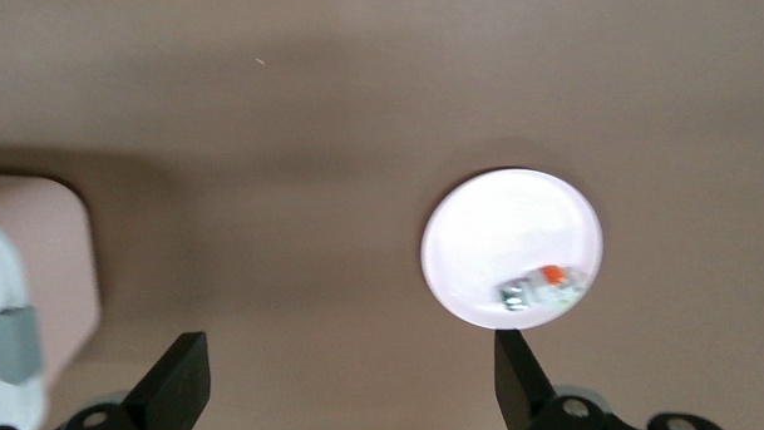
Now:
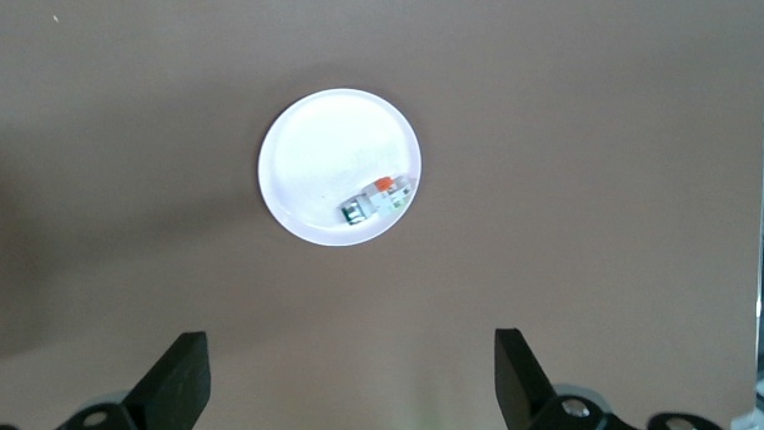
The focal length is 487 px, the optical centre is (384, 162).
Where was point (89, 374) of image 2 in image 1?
[224, 393]
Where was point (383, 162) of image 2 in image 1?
[553, 248]
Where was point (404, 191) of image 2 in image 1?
[575, 289]
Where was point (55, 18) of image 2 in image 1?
[260, 61]
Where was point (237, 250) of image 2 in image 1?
[384, 309]
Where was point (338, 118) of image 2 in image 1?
[516, 197]
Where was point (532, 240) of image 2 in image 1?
[705, 362]
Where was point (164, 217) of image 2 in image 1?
[321, 264]
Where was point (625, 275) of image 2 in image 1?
out of view
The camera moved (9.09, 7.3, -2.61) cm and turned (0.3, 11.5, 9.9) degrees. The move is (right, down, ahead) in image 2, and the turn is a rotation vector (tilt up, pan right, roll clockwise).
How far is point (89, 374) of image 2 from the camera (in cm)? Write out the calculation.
Same point in image 1: (224, 393)
Lens distortion: small
Corrected for the turn = (224, 393) rotated by (-0.3, -11.5, -9.9) degrees = (154, 451)
Parallax in y = 451 − 374 = 77 px
Pixels from centre = 451 − 162 = 289 px
Depth = (focal length × move down − pixels from centre × move ahead) ÷ parallax = (487 × 7.3 − 289 × (-2.61)) ÷ 77 = (3555.1 − (-754.29)) ÷ 77 = 4309.39 ÷ 77 = 56.0 cm
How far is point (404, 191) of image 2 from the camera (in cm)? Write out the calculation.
Same point in image 1: (575, 289)
Lens distortion: small
Corrected for the turn = (575, 289) rotated by (-0.3, -11.5, -9.9) degrees = (487, 260)
Parallax in x = 487 − 404 = 83 px
Pixels from centre = 487 − 384 = 103 px
Depth = (focal length × move right − pixels from centre × move ahead) ÷ parallax = (487 × 9.09 − 103 × (-2.61)) ÷ 83 = (4426.83 − (-268.83)) ÷ 83 = 4695.66 ÷ 83 = 56.6 cm
